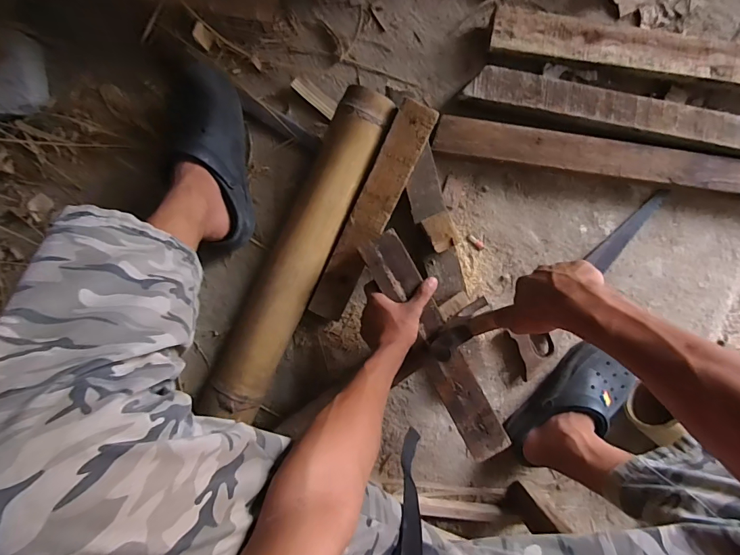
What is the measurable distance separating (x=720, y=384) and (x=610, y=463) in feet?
1.185

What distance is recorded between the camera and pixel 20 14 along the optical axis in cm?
60.2

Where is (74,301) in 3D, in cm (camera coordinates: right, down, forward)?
(-22.7, 1.8, 30.5)

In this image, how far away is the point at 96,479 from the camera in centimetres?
22.0

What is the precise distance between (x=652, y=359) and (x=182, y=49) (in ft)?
2.456

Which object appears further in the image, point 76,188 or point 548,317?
point 76,188

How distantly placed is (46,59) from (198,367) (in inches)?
21.29

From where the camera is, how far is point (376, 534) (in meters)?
0.388

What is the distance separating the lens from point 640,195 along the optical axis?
2.380ft

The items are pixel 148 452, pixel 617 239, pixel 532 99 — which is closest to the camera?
pixel 148 452

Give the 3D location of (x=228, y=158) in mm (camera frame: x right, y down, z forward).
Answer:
(-211, -178, 593)

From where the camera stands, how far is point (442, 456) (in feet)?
2.366

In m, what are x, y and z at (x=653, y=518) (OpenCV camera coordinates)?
(0.337, 0.285, 0.472)

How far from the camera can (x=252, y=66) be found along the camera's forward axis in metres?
0.654

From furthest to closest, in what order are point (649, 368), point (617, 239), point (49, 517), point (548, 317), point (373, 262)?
point (617, 239) → point (373, 262) → point (548, 317) → point (649, 368) → point (49, 517)

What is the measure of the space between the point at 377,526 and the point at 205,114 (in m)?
0.575

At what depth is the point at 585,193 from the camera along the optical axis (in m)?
0.724

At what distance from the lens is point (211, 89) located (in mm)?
582

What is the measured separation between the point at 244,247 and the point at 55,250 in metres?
0.340

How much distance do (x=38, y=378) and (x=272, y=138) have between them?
20.11 inches

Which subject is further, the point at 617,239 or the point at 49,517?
the point at 617,239

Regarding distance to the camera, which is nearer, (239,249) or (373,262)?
(373,262)

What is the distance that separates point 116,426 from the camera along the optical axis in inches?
9.23
